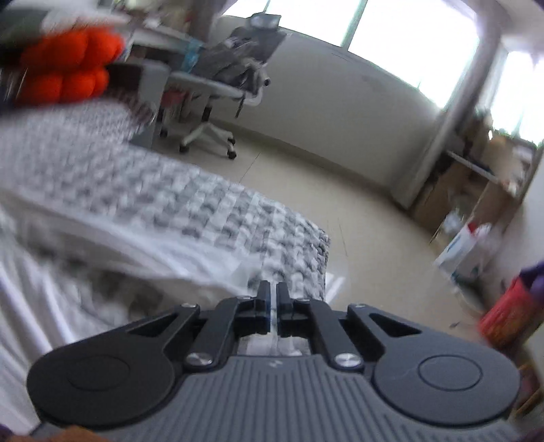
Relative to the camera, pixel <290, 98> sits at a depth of 6.4 ft.
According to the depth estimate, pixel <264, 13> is 4.5 ft from the camera.
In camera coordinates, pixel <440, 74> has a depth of 5.3 ft.
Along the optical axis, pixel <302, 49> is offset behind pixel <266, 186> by 1.0 ft.
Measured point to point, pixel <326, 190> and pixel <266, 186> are 1.7 ft apart.
